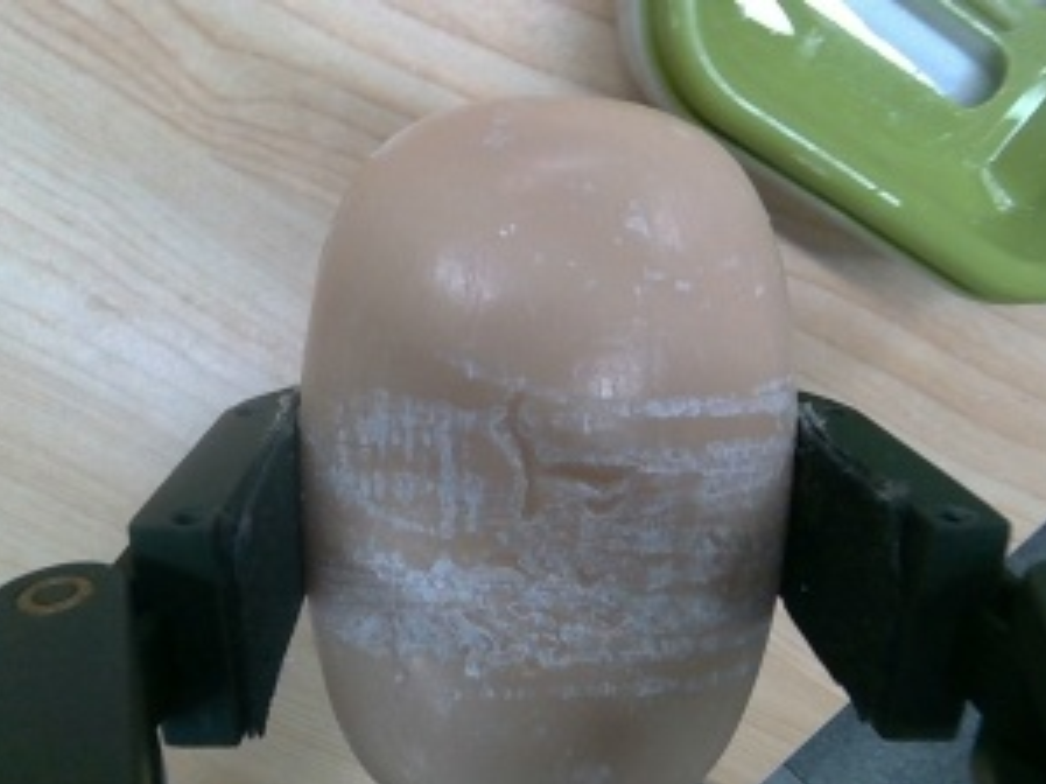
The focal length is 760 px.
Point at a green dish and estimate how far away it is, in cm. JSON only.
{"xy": [1005, 131], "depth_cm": 13.7}
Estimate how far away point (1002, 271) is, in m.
0.12
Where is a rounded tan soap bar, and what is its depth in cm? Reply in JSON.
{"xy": [547, 414], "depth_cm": 7.3}
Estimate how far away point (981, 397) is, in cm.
16.7
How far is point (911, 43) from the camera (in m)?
0.13
